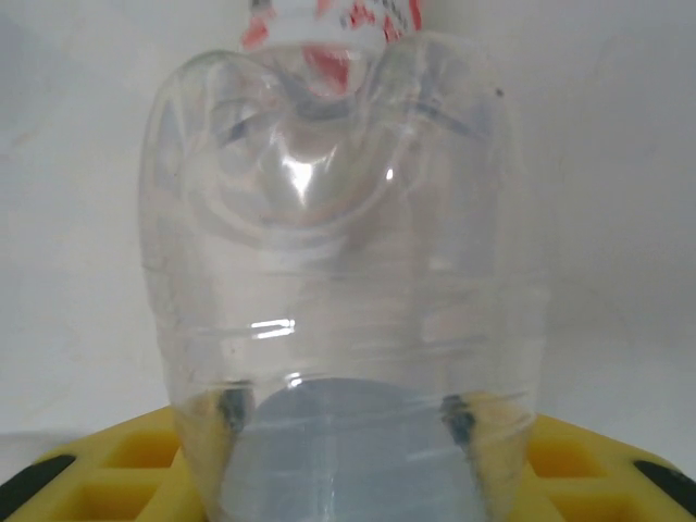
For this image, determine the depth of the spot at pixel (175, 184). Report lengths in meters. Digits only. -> 0.217
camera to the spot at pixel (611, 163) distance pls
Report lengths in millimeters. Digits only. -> 158
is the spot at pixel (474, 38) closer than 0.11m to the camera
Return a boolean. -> false
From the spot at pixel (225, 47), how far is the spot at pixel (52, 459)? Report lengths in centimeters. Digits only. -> 21.3
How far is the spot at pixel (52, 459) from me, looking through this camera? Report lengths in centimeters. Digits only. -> 6.3
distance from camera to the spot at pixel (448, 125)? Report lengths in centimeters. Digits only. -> 17.5
